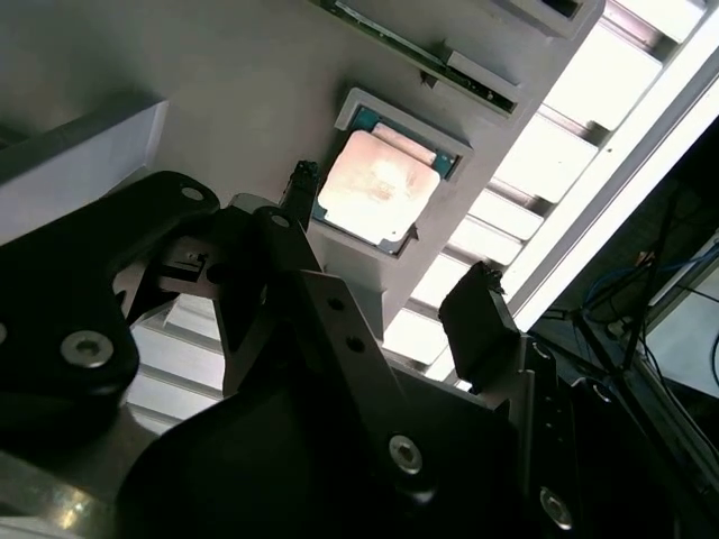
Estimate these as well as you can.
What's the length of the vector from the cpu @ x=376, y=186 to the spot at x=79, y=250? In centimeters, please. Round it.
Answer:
13 cm
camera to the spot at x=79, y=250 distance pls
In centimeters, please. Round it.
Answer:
7 cm
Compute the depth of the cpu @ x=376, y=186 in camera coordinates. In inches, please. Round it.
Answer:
8 in
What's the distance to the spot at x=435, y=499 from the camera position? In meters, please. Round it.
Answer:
0.06 m
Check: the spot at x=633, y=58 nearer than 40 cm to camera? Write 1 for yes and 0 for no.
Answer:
1
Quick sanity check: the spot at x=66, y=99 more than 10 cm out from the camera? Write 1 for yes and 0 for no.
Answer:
1
